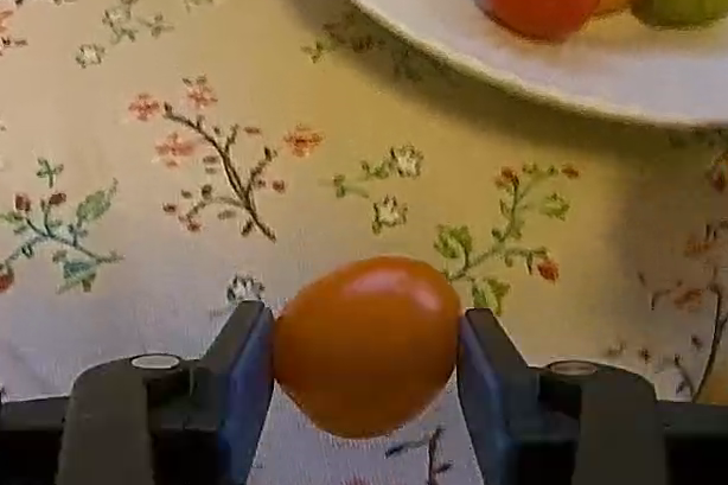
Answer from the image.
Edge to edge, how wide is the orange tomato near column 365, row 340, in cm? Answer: I'd put it at 3.4 cm.
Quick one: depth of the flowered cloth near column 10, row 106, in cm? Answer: Depth: 24.8 cm.
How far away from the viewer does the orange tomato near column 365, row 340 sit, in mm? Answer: The camera is 142 mm from the orange tomato near column 365, row 340.
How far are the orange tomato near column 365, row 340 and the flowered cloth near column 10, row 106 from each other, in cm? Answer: Best guess: 15.4 cm.
